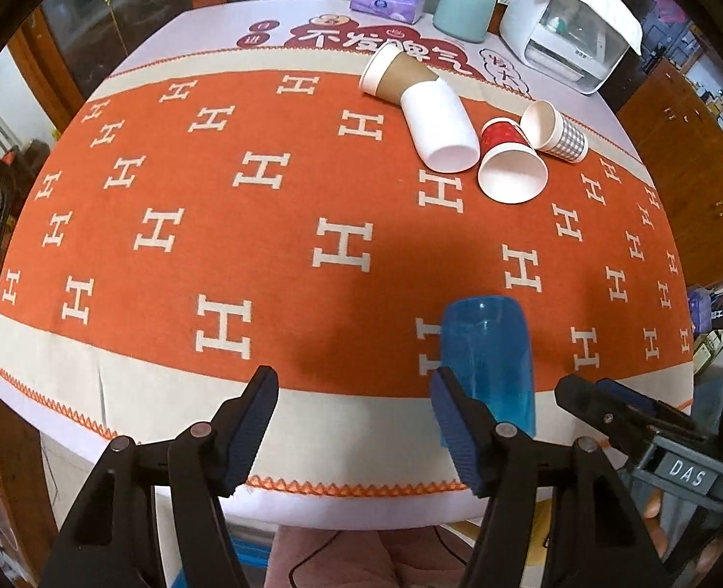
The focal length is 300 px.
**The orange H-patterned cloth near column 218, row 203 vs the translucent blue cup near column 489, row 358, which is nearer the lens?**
translucent blue cup

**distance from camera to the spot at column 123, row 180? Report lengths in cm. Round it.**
24

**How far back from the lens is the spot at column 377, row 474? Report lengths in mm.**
198

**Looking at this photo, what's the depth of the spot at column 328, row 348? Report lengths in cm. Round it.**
22

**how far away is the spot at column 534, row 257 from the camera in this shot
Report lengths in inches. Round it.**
11

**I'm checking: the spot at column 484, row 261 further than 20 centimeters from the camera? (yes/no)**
yes

